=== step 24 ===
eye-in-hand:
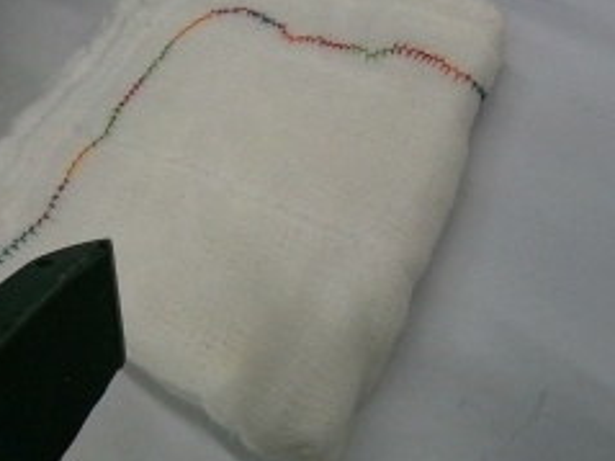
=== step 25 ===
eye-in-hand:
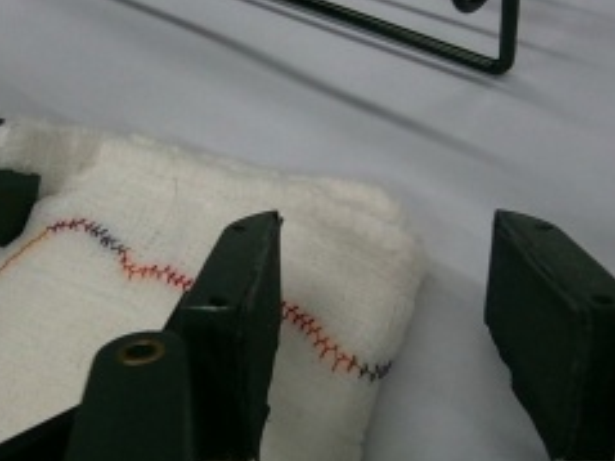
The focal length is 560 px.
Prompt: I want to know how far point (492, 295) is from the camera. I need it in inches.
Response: approx. 3.7 inches

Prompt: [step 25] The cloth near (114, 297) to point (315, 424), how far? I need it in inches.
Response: approx. 2.0 inches

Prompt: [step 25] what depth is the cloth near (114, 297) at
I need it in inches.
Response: approx. 4.4 inches

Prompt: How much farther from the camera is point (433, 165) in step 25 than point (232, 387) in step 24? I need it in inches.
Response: 0.9 inches

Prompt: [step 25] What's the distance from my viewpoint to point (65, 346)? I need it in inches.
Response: approx. 4.2 inches

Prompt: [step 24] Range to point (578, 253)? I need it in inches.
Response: approx. 5.4 inches

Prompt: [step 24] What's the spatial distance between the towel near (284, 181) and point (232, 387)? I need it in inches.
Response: approx. 2.0 inches

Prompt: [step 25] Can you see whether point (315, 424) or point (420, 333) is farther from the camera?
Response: point (420, 333)

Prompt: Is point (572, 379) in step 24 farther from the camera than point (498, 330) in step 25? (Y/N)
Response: Y

